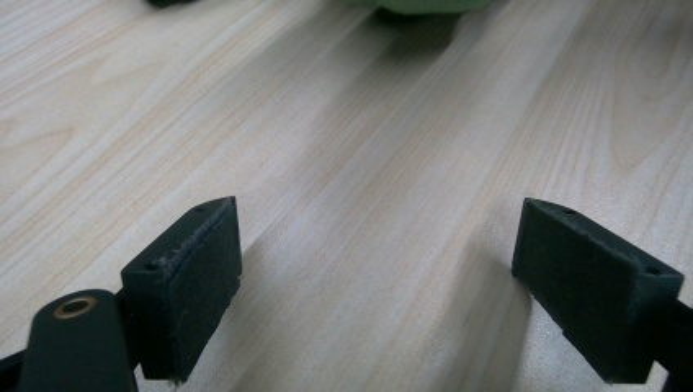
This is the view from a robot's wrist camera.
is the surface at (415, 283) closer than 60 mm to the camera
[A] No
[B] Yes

[A]

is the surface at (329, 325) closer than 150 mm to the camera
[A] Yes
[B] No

[A]

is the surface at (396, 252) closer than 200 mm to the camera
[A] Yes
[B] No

[A]

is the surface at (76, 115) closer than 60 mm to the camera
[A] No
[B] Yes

[A]

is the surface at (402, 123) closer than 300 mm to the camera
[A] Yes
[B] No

[A]

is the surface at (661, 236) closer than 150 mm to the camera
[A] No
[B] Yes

[B]

